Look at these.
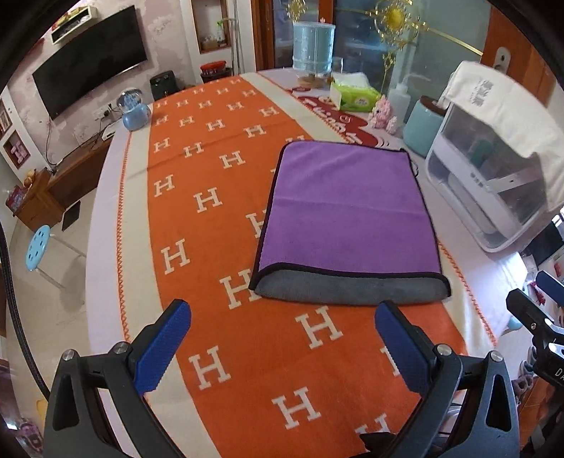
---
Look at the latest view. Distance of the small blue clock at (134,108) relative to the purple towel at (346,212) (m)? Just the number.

0.705

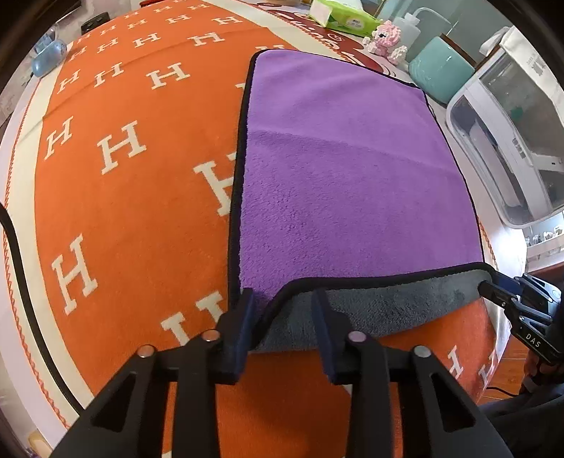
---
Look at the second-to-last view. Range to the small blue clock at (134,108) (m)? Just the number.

0.510

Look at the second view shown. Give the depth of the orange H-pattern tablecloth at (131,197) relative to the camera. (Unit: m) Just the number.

0.134

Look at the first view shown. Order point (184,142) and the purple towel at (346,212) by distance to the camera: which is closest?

purple towel at (346,212)

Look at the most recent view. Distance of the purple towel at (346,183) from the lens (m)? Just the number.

0.167

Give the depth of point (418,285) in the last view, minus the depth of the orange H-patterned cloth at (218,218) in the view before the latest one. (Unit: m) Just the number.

-0.199

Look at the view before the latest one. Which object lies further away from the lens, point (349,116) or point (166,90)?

point (166,90)

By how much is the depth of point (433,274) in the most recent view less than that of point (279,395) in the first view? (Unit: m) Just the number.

0.050

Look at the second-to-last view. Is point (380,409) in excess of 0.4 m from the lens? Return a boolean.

false

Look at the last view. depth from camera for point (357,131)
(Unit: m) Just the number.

0.191

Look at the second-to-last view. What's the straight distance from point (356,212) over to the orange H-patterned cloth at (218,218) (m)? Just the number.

0.225

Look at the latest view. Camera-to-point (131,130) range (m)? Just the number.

0.151

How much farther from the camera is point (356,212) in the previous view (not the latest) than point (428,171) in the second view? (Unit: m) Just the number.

0.140

